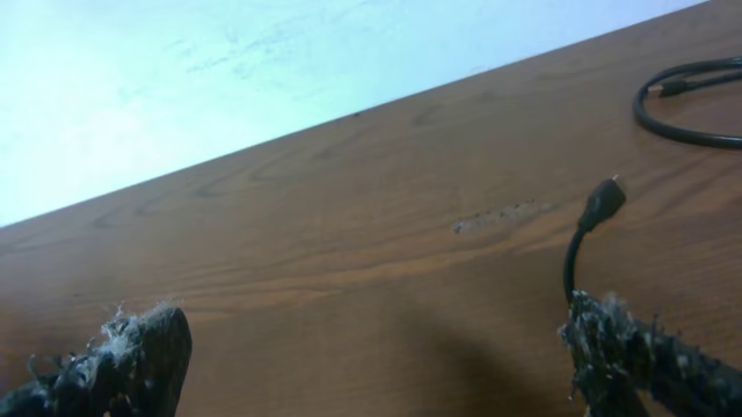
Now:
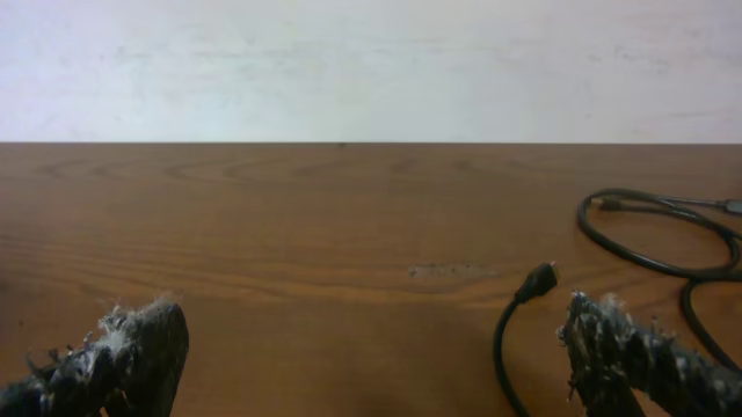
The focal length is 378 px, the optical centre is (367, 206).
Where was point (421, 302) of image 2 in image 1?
[473, 259]
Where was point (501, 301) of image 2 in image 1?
[564, 235]
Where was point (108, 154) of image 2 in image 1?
[143, 193]
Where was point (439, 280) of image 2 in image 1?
[489, 230]
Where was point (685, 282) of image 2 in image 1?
out of view
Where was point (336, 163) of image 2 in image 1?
[354, 136]
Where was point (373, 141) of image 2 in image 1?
[387, 102]
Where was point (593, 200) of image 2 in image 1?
[650, 90]
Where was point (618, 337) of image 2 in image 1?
on the gripper
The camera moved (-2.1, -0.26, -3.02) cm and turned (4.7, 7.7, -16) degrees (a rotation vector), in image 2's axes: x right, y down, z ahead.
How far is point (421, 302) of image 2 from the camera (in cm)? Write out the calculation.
Same point in image 1: (473, 259)
Lens distortion: small
Without the rotation = (473, 259) rotated by (-4.7, -7.7, 16) degrees = (399, 309)
Disparity in x = 399 - 421 = -22 px
Pixels from centre = 399 - 367 = 32 px
Depth = (focal length * move right - pixels from centre * move ahead) / disparity = (378 * (-2.1) - 32 * (-3.02)) / (-22) = (-793.8 - (-96.64)) / (-22) = -697.16 / (-22) = 31.7 cm
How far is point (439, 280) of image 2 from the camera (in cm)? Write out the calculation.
Same point in image 1: (489, 230)
Lens distortion: small
Without the rotation = (489, 230) rotated by (-4.7, -7.7, 16) degrees = (421, 285)
Disparity in x = 421 - 439 = -18 px
Pixels from centre = 421 - 367 = 54 px
Depth = (focal length * move right - pixels from centre * move ahead) / disparity = (378 * (-2.1) - 54 * (-3.02)) / (-18) = (-793.8 - (-163.08)) / (-18) = -630.72 / (-18) = 35.0 cm
